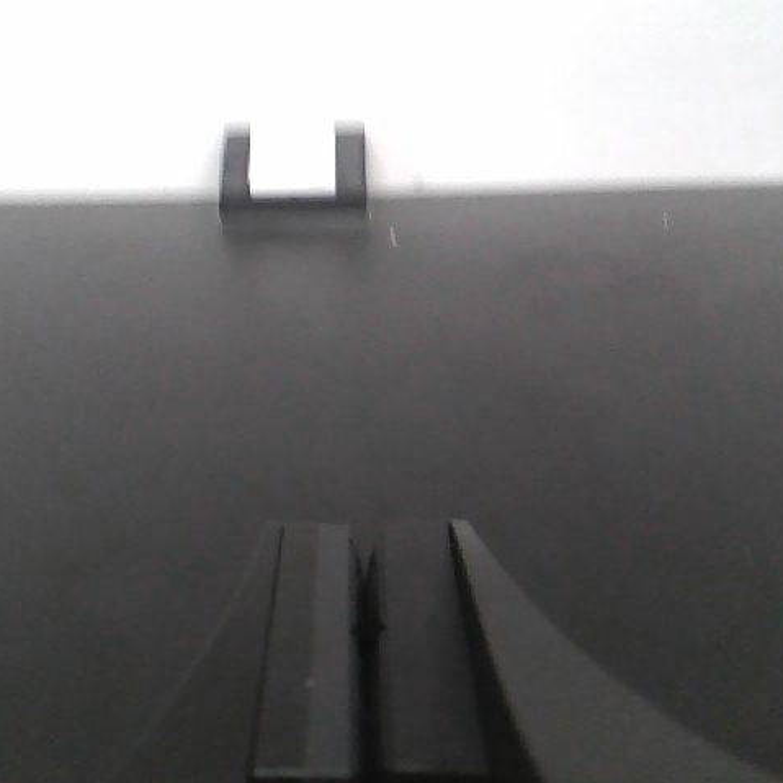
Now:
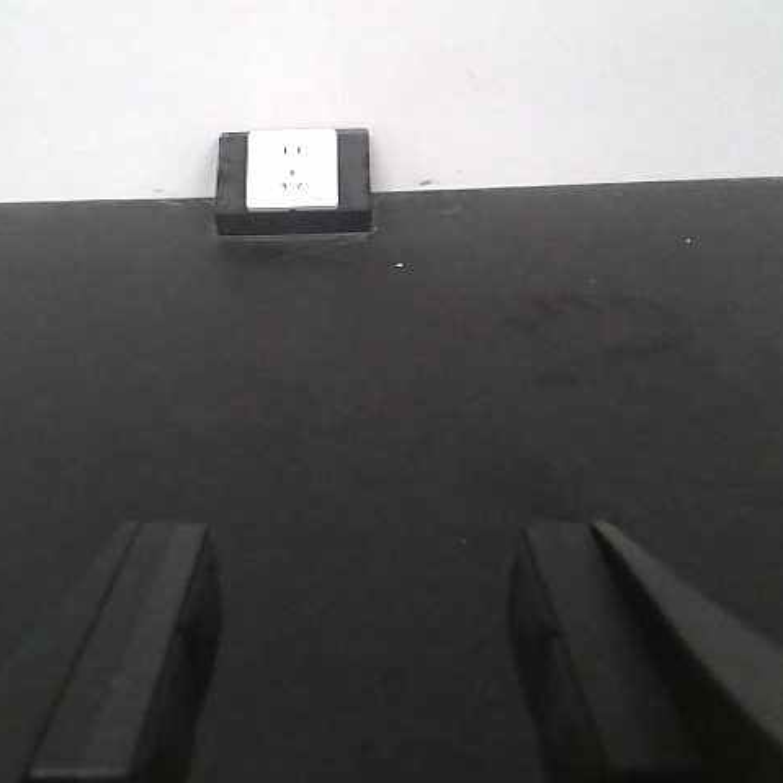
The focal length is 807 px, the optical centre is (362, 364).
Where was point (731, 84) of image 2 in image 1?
[699, 87]
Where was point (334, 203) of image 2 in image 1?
[331, 190]
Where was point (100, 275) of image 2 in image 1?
[109, 245]
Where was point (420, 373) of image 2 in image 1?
[412, 305]
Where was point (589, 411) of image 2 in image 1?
[573, 328]
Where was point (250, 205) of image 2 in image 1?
[253, 191]
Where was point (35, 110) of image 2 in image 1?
[55, 109]
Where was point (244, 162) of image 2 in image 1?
[247, 155]
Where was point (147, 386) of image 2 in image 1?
[150, 316]
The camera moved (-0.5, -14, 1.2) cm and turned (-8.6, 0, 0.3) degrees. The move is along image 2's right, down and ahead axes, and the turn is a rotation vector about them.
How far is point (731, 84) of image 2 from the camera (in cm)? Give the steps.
Same point in image 1: (699, 87)
Lens distortion: small
With the camera's turn undone = (699, 87) rotated by (8.6, 0, -0.3) degrees = (720, -59)
Shift in y = -59 - 84 = -143 px
Pixels from centre = -59 - 364 = -423 px
Depth = (focal length * move down - pixels from centre * move ahead) / shift = (807 * (-14) - (-423) * 1.2) / (-143) = (-11298 - (-507.6)) / (-143) = -10790.4 / (-143) = 75.5 cm
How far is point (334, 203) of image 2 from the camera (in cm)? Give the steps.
Same point in image 1: (331, 190)
Lens distortion: small
With the camera's turn undone = (331, 190) rotated by (8.6, 0, -0.3) degrees = (328, 58)
Shift in y = 58 - 203 = -145 px
Pixels from centre = 58 - 364 = -306 px
Depth = (focal length * move down - pixels from centre * move ahead) / shift = (807 * (-14) - (-306) * 1.2) / (-145) = (-11298 - (-367.2)) / (-145) = -10930.8 / (-145) = 75.4 cm
